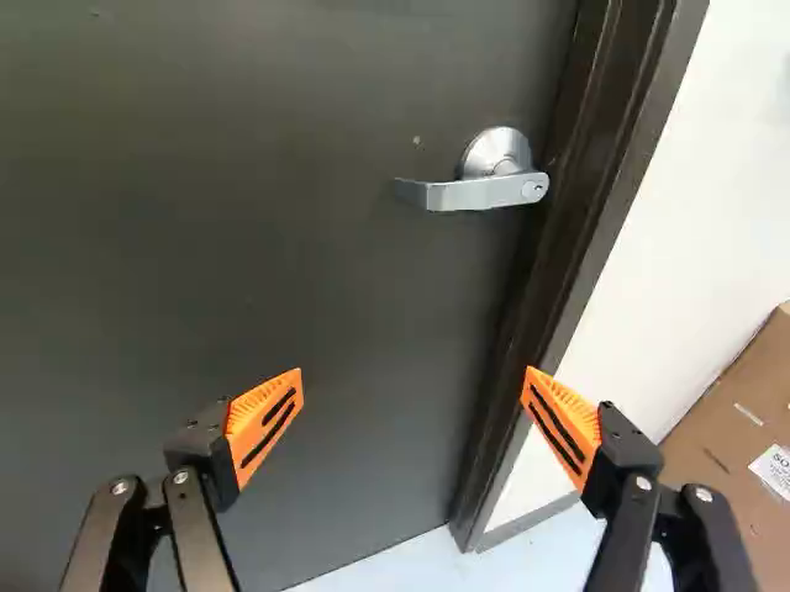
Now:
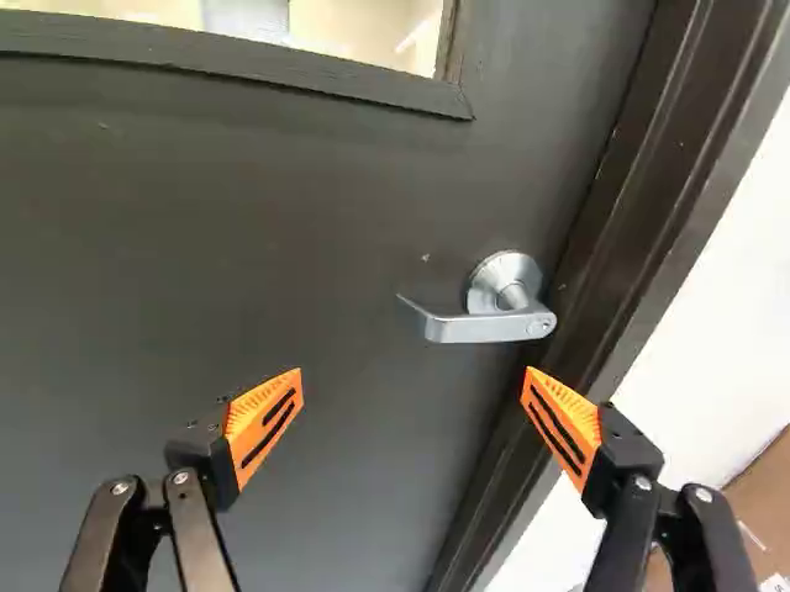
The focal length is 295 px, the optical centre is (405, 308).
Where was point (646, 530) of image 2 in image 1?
on the gripper
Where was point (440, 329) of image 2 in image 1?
[438, 196]
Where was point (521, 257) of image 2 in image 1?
[510, 131]
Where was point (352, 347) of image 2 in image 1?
[357, 244]
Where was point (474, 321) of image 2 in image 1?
[471, 184]
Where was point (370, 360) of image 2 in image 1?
[377, 258]
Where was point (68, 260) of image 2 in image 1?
[74, 165]
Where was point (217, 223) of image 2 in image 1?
[210, 111]
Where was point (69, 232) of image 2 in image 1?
[71, 133]
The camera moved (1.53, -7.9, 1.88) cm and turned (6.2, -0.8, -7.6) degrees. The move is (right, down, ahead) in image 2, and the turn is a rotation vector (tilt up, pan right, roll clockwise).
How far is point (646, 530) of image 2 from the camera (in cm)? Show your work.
Match in image 1: it moves with the camera, so can't triangulate
Depth by eye: about 8.8 cm
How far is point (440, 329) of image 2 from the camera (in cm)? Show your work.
Match in image 1: (438, 196)
Lens distortion: small
Corrected for the turn = (438, 196) rotated by (-6.2, 0.8, 7.6) degrees = (453, 236)
Parallax in y = 236 - 329 = -93 px
Pixels from centre = 236 - 308 = -72 px
Depth = (focal length * move down - pixels from centre * move ahead) / parallax = (295 * (-7.9) - (-72) * 1.88) / (-93) = (-2330.5 - (-135.36)) / (-93) = -2195.14 / (-93) = 23.6 cm
